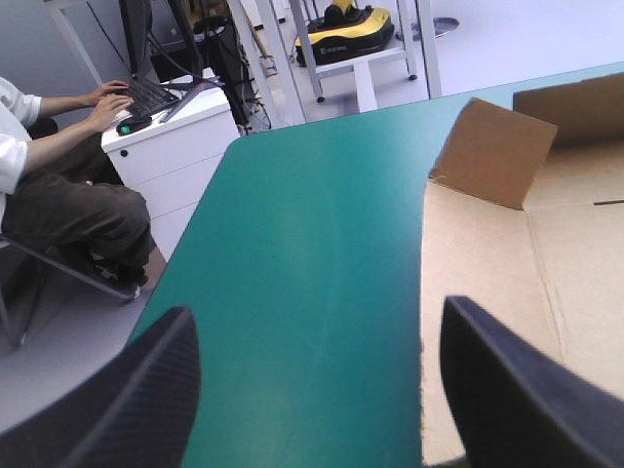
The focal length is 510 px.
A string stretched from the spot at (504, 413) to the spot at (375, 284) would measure 0.371 metres.
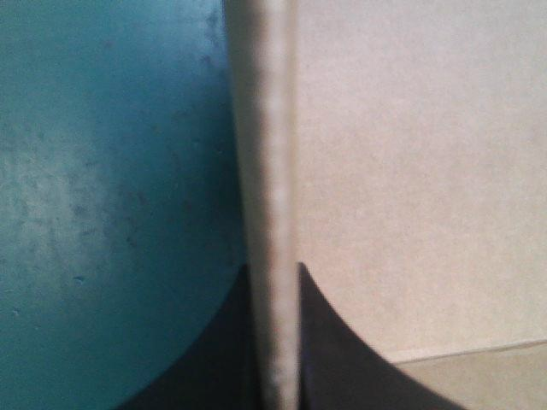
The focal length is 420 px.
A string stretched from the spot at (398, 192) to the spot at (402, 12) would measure 0.071 metres.
